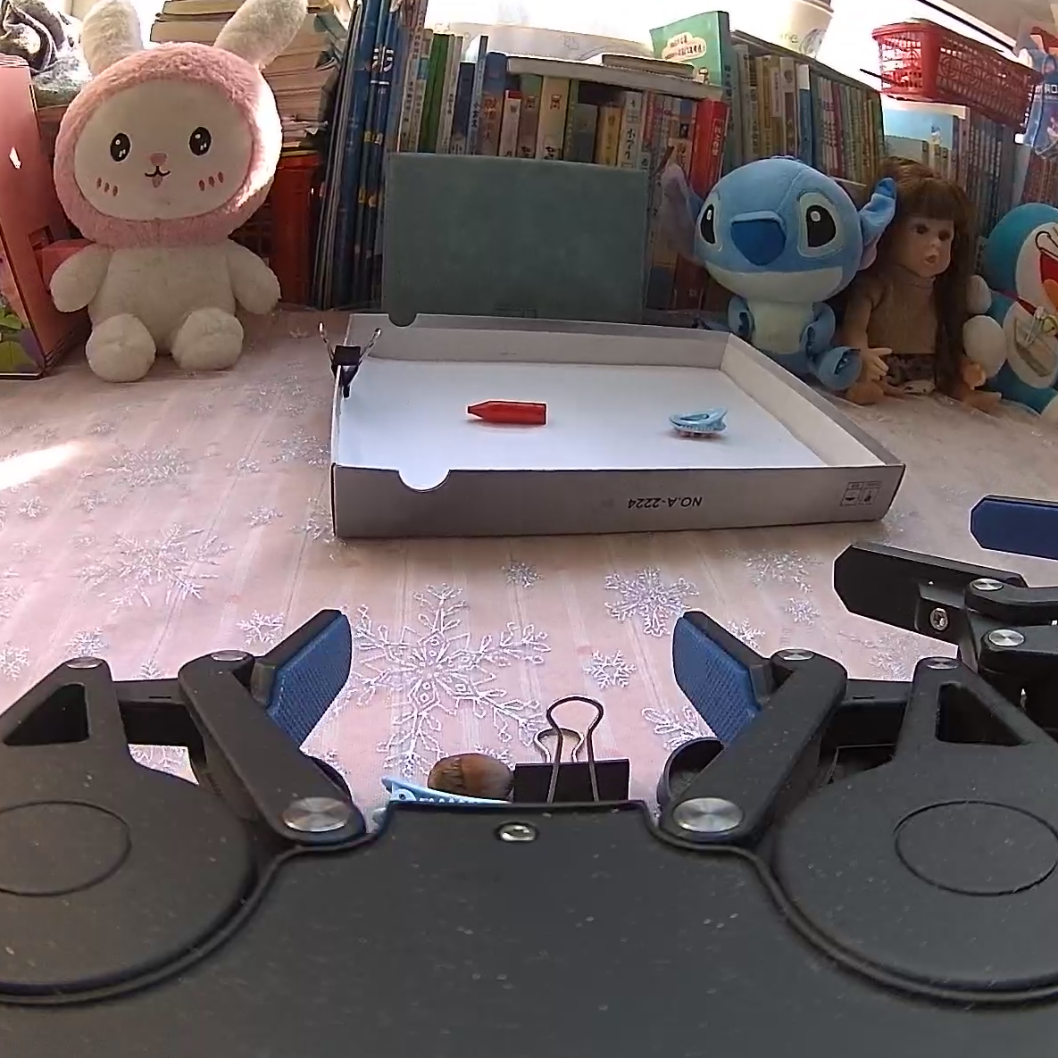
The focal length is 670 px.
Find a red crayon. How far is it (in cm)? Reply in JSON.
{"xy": [493, 411], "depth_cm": 38.6}
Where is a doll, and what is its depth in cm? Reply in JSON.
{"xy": [904, 310], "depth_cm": 54.0}
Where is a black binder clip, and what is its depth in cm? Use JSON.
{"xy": [344, 354], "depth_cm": 37.7}
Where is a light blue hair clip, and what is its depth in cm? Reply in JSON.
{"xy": [706, 423], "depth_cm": 40.0}
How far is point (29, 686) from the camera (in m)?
0.17
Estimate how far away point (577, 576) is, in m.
0.28
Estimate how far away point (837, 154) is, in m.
0.62
